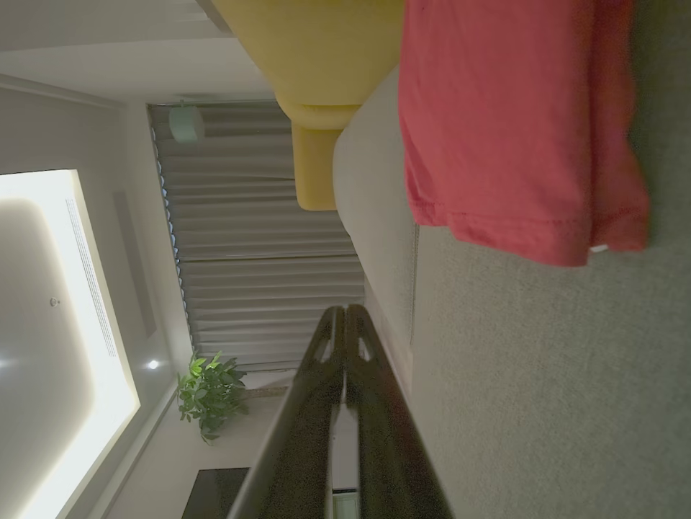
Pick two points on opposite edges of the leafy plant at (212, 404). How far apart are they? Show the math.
Actual size ≈ 74.7 cm
Opposite edges: (210, 360), (215, 438)
Size in pixels = sqrt((215 - 210)^2 + (438 - 360)^2) = 78 px
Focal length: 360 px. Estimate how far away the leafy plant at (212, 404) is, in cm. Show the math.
Distance from the camera = focal length * actual size / size in pixels = 360 * 74.7 / 78 = 344.8 cm
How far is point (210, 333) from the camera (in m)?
4.157
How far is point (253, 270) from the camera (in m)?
3.900
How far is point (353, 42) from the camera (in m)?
0.608
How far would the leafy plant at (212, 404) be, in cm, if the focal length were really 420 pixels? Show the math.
Distance from the camera = focal length * actual size / size in pixels = 420 * 74.7 / 78 = 402.2 cm
